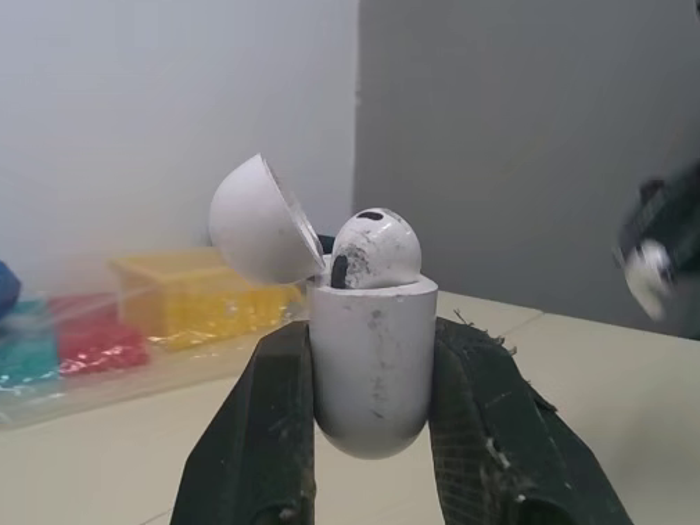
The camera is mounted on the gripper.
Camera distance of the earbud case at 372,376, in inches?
~3 inches
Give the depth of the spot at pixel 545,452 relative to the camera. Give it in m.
~0.06 meters
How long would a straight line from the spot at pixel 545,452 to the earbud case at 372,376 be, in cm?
~3 centimeters
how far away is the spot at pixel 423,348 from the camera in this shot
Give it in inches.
~3 inches
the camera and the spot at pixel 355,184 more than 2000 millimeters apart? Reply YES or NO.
NO
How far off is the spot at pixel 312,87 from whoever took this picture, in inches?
~33 inches
